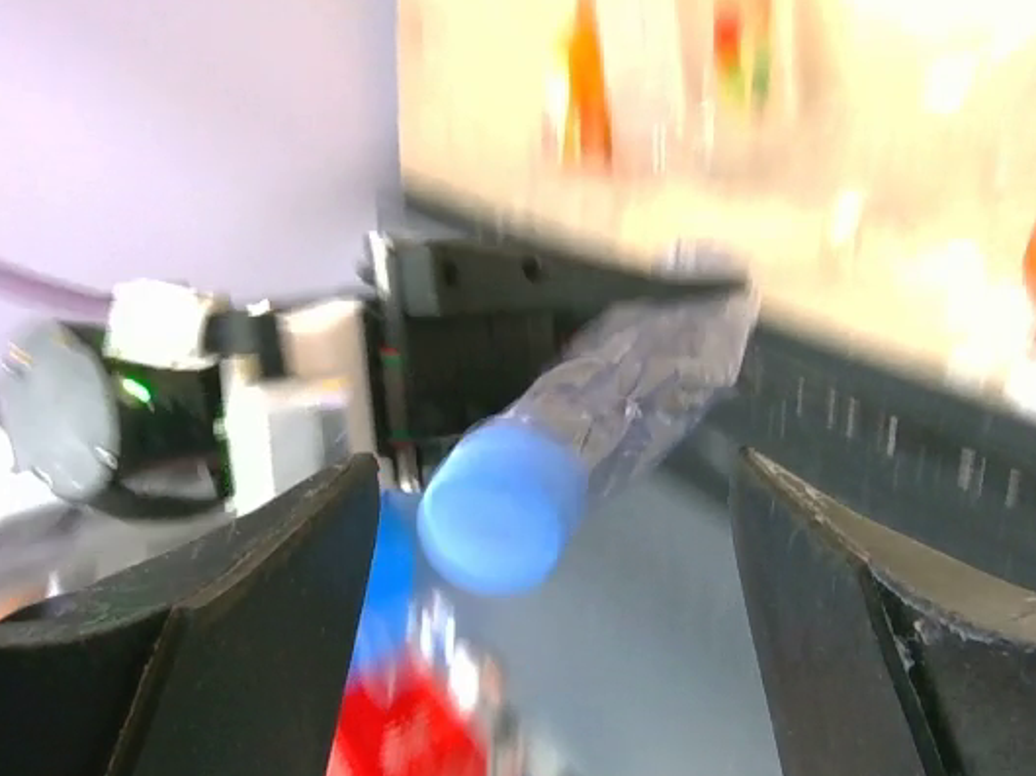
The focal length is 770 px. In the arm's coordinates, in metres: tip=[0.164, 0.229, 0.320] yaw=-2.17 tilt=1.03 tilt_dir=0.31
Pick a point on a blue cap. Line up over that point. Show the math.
Blue cap: at (505, 499)
Going straight down, the gripper lands at: (553, 466)
Gap right in the picture ≈ -0.007 m
Gap up in the picture ≈ -0.007 m
Picture right, in the arm's axes = (cos(yaw), sin(yaw)) = (cos(-2.17), sin(-2.17)) = (-0.564, -0.826)
Picture up, in the arm's axes = (-sin(yaw), cos(yaw)) = (0.826, -0.564)
Move = gap right × picture right + gap up × picture up = -0.007 × (-0.564, -0.826) + (-0.007) × (0.826, -0.564) = (-0.002, 0.010) m
Goal = tip + move = (0.164, 0.229) + (-0.002, 0.010) = (0.162, 0.239) m
Distance to move = √((-0.002)² + 0.010²) = 0.010 m
Lined up before moving (within 0.02 m)? 0.010 < 0.02, so yes
